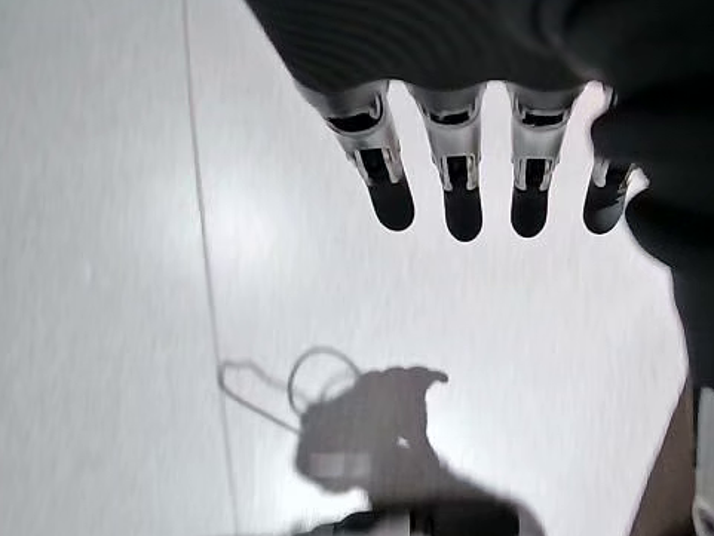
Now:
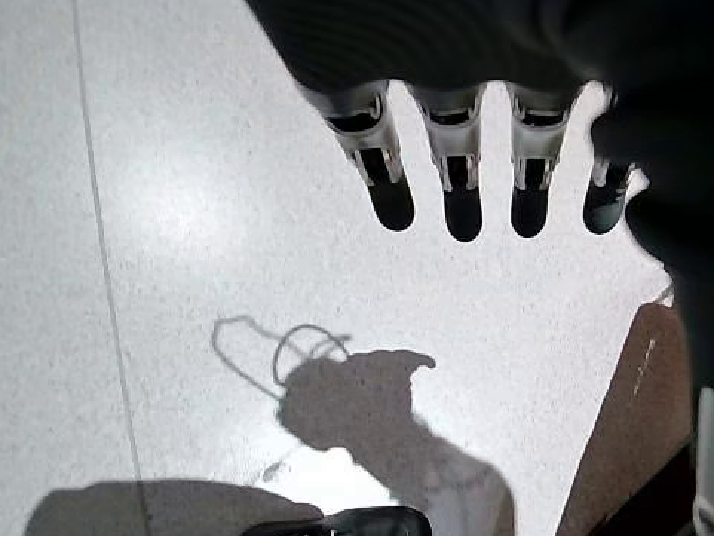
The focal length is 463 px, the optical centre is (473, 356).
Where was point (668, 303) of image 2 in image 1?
hidden
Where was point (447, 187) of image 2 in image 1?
on the gripper
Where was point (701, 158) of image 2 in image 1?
on the gripper
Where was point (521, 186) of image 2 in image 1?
on the gripper
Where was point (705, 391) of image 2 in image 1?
on the gripper
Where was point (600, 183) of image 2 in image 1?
on the gripper
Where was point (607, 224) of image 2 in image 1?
on the gripper
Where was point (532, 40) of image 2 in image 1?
on the gripper
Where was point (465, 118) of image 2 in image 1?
on the gripper
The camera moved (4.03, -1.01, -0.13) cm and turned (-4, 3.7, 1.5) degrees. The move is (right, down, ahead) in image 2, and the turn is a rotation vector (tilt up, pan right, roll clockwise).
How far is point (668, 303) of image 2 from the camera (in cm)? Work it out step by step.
Match in image 1: hidden, so can't triangulate
Depth by eye ≈ 65.3 cm
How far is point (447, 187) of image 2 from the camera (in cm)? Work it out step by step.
Match in image 1: it moves with the camera, so can't triangulate
Depth by eye ≈ 17.4 cm
